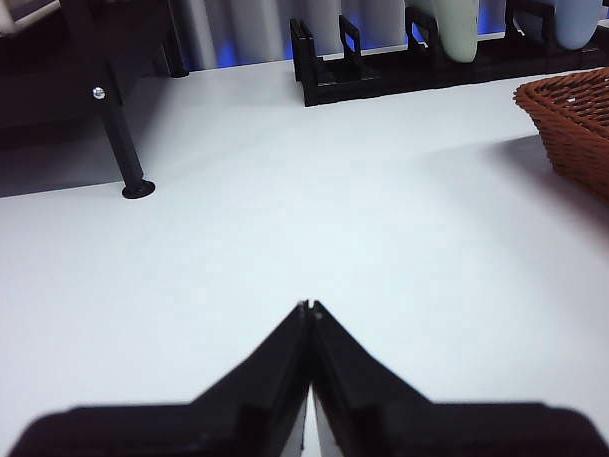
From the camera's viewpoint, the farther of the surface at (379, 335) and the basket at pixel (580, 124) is the basket at pixel (580, 124).
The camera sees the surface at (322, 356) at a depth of 3.8 in.
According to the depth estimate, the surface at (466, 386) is 8.9 in from the camera.
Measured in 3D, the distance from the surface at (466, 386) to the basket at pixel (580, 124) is 8.0 in.
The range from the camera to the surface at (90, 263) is 13.1 in.
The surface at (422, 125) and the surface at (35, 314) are 15.4 in apart.
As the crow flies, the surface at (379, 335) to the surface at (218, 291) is 4.3 in.
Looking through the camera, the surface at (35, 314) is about 11.6 in away.
